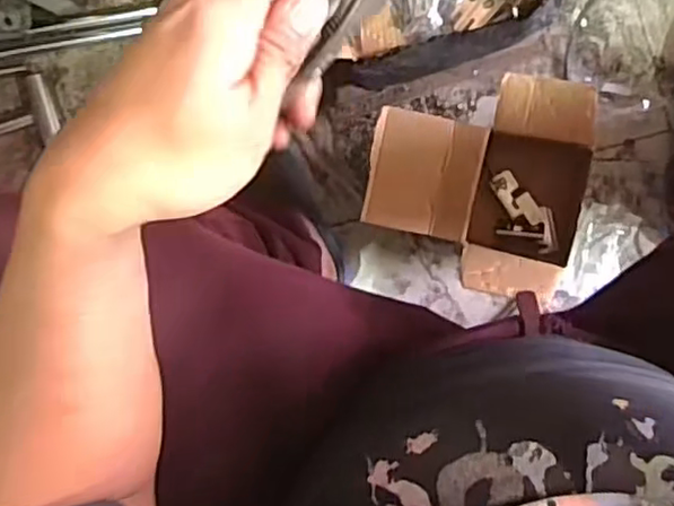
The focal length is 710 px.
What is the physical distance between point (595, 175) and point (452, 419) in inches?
23.71

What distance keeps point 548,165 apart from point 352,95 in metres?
0.260

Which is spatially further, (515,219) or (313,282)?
(515,219)

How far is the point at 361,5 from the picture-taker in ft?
1.099

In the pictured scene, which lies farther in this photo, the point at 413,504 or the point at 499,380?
the point at 499,380

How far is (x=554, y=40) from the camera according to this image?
905 millimetres

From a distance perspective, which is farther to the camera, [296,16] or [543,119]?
[543,119]

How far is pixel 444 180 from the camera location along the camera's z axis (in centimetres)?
85.8

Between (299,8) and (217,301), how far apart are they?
0.872 feet

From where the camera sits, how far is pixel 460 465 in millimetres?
392

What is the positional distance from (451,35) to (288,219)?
0.899 feet

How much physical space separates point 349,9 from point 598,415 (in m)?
0.254

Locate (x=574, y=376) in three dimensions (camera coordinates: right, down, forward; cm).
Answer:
(14.3, 7.4, 42.7)

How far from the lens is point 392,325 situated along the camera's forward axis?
2.000 ft

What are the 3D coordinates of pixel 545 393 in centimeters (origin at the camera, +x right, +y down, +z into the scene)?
(12.2, 8.2, 41.5)

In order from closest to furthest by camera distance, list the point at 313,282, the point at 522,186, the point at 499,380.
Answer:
the point at 499,380 → the point at 313,282 → the point at 522,186

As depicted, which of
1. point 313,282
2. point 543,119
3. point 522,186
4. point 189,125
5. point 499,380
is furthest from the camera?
point 522,186

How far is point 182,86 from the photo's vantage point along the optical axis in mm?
294

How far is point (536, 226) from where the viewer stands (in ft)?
3.033

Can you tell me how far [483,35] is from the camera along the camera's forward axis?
2.482 feet

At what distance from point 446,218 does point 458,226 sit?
1.8 centimetres

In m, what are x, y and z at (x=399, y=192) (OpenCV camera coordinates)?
(0.075, -0.072, 0.855)

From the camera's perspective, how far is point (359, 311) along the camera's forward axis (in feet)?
1.956
